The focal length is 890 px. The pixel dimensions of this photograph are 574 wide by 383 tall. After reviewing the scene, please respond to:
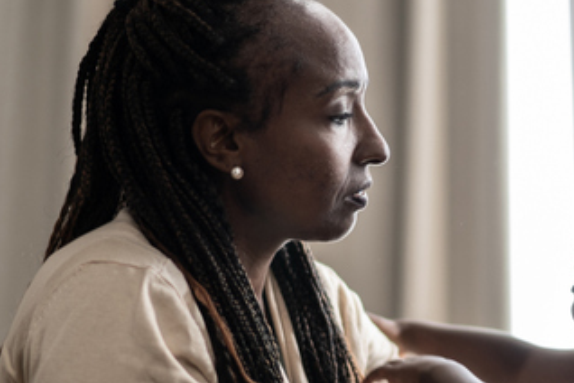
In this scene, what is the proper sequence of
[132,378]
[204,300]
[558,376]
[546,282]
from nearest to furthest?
[132,378]
[204,300]
[558,376]
[546,282]

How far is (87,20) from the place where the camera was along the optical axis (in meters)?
2.60

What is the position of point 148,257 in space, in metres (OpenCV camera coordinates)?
(-0.14, 0.07, 0.93)

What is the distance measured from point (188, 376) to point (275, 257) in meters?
0.44

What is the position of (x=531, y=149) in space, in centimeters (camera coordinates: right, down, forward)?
(64, -11, 230)

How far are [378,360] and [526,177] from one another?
3.53ft

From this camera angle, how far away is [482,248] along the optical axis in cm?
218

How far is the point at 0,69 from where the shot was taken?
2.81m

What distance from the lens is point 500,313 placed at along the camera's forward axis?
6.99 feet

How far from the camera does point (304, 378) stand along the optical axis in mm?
1114

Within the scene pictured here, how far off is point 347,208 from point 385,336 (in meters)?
0.40

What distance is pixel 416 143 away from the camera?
224cm

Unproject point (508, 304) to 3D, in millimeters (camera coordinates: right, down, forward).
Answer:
(545, 278, 2138)

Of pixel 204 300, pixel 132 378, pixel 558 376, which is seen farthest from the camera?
pixel 558 376

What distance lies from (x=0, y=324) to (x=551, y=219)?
5.02 ft

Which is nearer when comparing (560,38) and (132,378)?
(132,378)

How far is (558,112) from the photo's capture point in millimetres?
2305

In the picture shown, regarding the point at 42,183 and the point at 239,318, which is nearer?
the point at 239,318

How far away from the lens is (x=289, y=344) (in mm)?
1145

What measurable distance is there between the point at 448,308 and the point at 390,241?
0.23m

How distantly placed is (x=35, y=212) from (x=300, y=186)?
5.54ft

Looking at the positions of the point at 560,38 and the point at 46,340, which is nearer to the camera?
the point at 46,340

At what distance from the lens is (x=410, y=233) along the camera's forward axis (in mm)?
2201
